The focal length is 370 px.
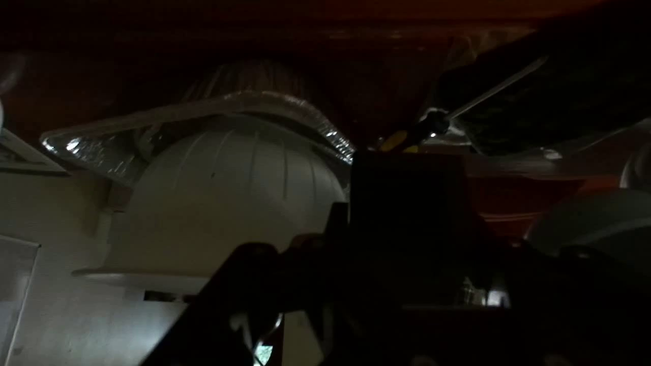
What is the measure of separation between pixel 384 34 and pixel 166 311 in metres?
3.434

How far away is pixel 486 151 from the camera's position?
0.387m

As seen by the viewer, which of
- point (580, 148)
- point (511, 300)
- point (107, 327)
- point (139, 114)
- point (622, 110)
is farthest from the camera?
point (107, 327)

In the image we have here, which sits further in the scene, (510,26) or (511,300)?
(510,26)

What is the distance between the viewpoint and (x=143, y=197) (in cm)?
30.4

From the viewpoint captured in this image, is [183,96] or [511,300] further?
[183,96]

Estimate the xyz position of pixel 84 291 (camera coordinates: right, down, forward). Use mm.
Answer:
(-1648, 727, 2531)

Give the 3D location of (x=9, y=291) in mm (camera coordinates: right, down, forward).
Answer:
(-1842, 621, 2165)

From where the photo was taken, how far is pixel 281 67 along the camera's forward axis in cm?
27.6

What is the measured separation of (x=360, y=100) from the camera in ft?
1.116

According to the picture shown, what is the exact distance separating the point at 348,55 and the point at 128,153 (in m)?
0.248

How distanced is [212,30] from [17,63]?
0.613 ft

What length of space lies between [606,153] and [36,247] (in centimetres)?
281.7

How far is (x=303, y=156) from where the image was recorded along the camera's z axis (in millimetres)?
323

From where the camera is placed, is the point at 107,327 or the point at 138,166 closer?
the point at 138,166

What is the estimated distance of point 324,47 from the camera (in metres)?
0.286

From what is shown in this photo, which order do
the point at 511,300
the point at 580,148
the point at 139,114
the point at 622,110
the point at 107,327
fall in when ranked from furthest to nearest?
the point at 107,327 → the point at 580,148 → the point at 622,110 → the point at 139,114 → the point at 511,300

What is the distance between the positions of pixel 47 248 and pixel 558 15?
2862mm

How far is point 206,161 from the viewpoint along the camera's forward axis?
0.297 metres

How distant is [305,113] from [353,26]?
0.082 m

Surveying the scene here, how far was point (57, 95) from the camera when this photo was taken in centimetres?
35.7

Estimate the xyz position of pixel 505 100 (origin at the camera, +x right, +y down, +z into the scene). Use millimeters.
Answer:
(146, -69, 306)

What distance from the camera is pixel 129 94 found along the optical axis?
323 millimetres
